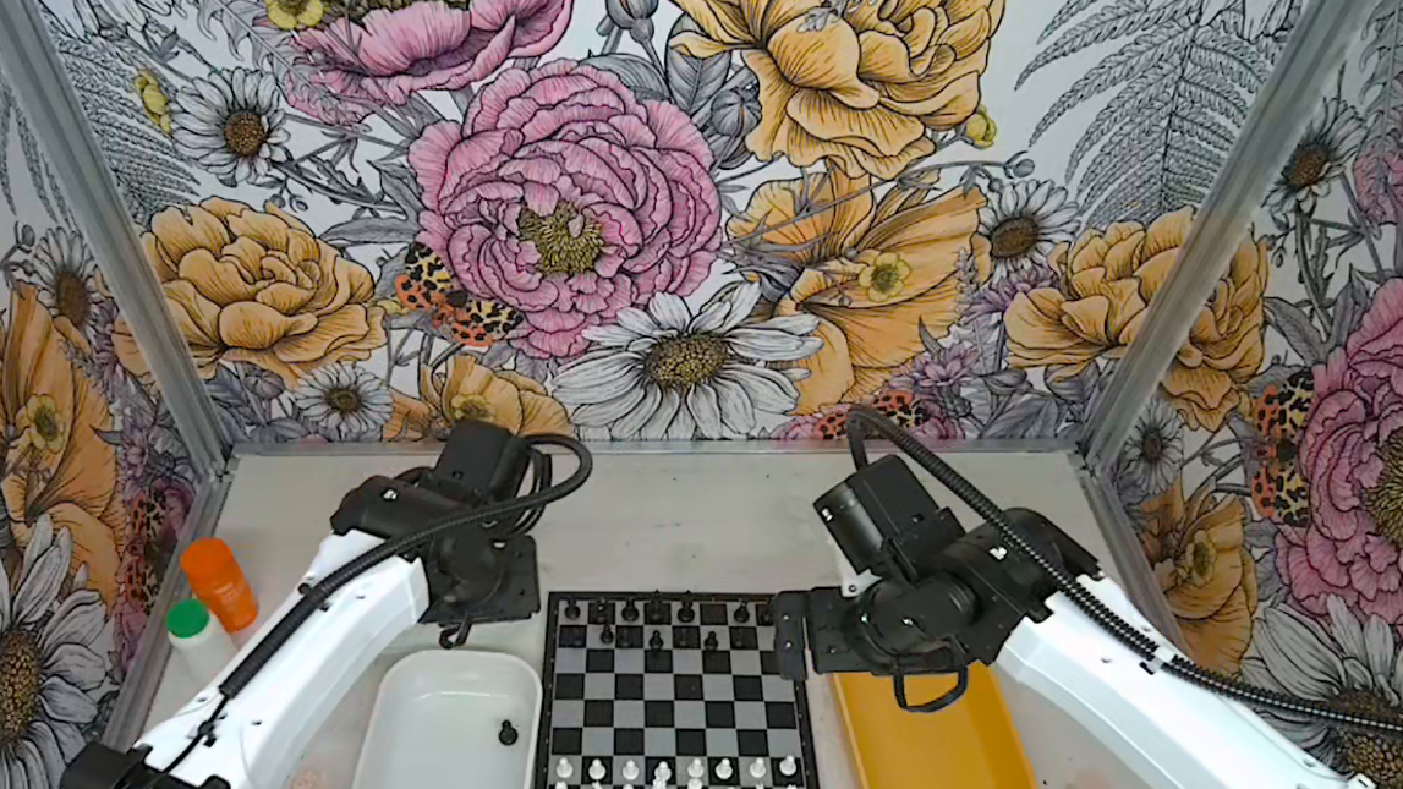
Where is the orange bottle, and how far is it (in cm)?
(215, 570), 99.4 cm
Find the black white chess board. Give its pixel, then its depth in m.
(656, 713), 0.981 m
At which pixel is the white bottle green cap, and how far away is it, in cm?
(197, 646), 95.0 cm
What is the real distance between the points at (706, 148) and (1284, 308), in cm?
61.5
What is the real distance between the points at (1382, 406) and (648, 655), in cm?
71.9
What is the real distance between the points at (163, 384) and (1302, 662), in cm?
130.8
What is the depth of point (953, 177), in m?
1.01
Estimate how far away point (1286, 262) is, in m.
0.95
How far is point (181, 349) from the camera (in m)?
1.15
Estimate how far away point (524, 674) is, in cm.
95.4
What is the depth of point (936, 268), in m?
1.09
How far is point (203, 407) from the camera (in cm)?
120.7
